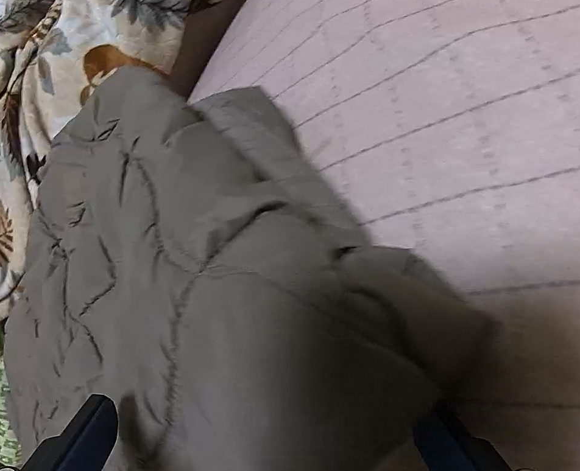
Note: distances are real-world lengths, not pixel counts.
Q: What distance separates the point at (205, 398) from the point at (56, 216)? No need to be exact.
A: 23 centimeters.
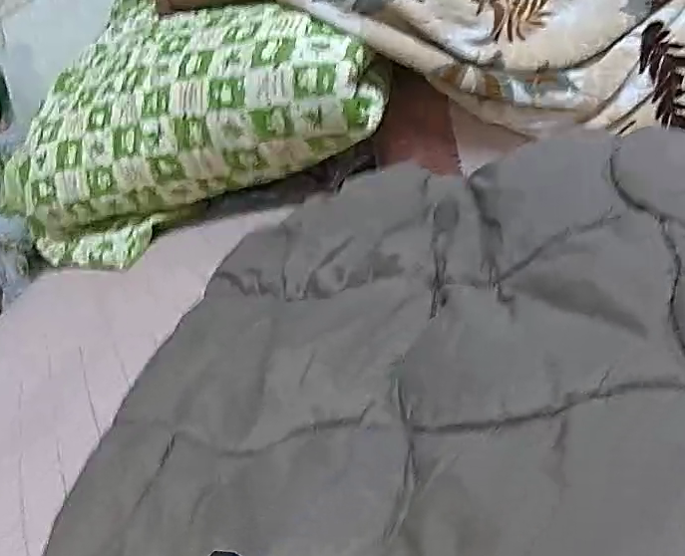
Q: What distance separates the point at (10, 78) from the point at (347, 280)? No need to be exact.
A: 102 centimeters.
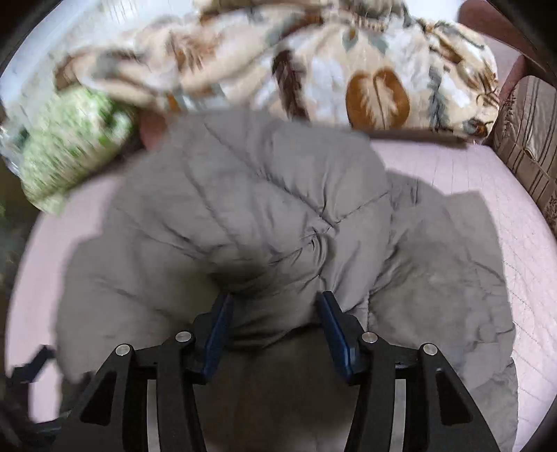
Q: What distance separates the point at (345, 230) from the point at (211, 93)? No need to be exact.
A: 30 centimeters.
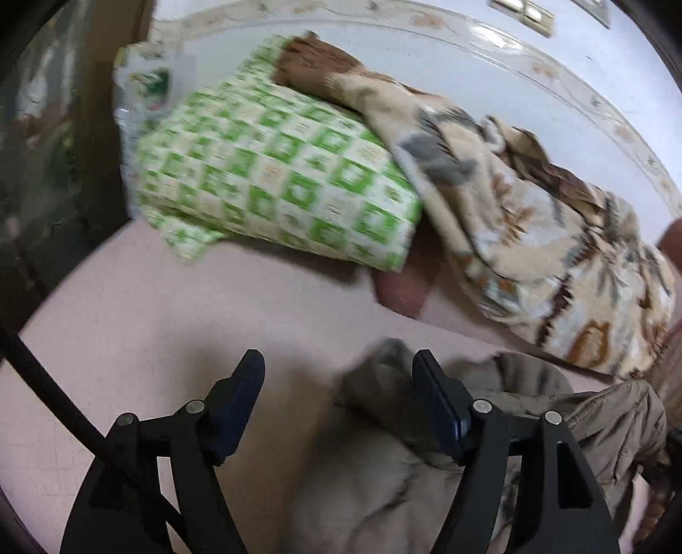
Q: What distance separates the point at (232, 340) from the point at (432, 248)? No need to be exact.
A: 31 centimeters.
